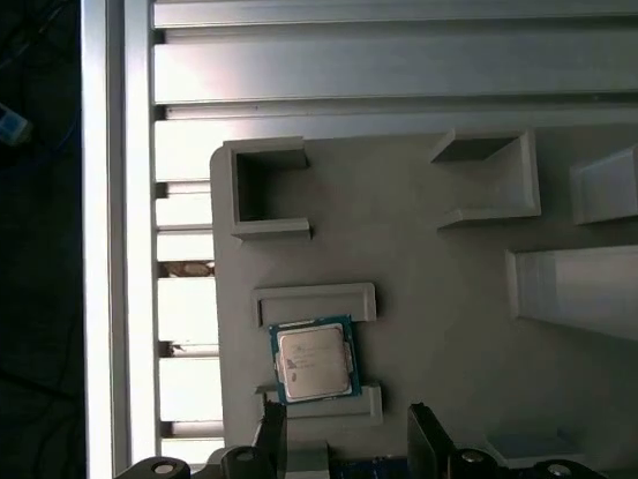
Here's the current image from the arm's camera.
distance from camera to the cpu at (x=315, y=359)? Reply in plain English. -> Looking through the camera, the cpu at (x=315, y=359) is about 20.6 cm away.
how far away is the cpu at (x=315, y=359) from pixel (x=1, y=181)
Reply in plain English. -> The distance of pixel (x=1, y=181) from the cpu at (x=315, y=359) is about 114.1 cm.
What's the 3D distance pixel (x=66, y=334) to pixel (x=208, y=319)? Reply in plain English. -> The Euclidean distance from pixel (x=66, y=334) to pixel (x=208, y=319) measures 99.3 cm.
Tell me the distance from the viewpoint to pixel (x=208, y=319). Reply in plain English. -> Pixel (x=208, y=319) lies at roughly 22.7 cm from the camera.
